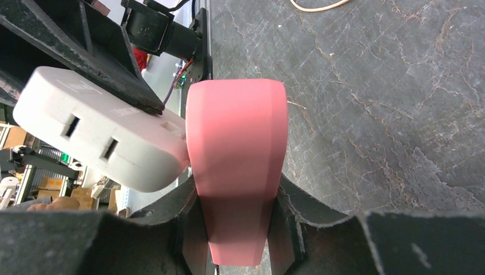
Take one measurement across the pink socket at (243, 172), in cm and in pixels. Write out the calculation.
True span ≈ 2.8 cm
Edges: (193, 172), (281, 172)
Span in the image = 281 - 193 = 88 px
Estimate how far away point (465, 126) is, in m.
0.14
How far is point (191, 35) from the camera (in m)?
0.48
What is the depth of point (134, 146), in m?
0.09
